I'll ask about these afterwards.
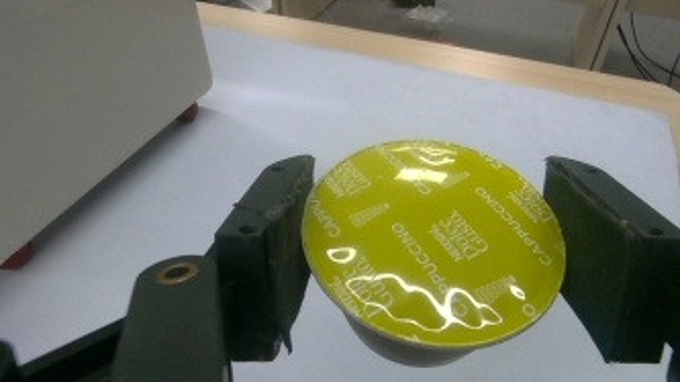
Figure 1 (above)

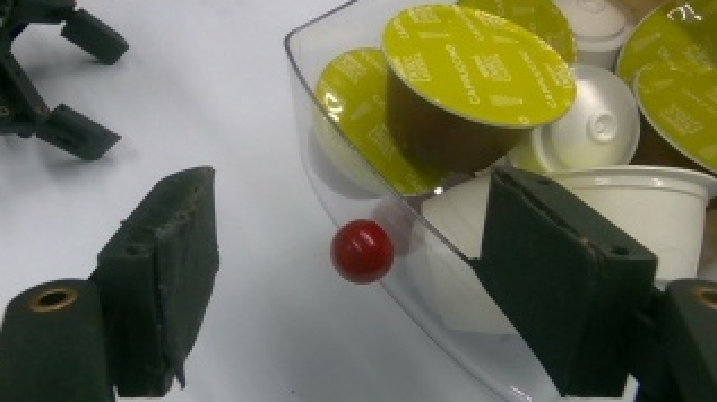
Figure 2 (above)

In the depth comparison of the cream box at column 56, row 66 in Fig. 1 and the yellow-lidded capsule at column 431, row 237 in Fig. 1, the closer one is the yellow-lidded capsule.
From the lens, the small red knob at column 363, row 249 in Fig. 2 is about thirteen centimetres away.
